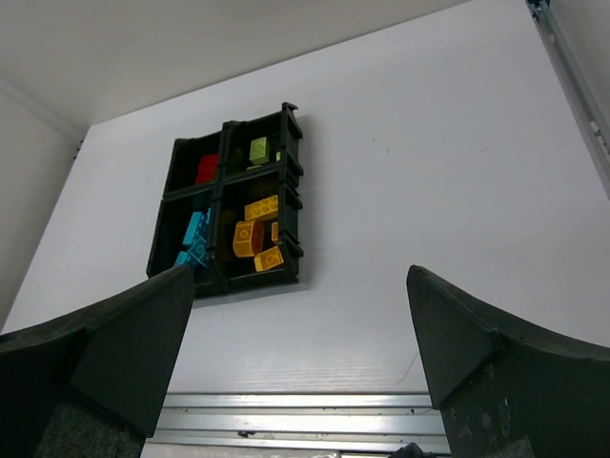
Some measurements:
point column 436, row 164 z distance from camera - 58 cm
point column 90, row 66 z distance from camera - 88 cm
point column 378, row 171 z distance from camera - 61 cm
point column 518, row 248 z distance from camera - 47 cm
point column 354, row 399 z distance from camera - 46 cm
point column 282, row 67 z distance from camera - 84 cm
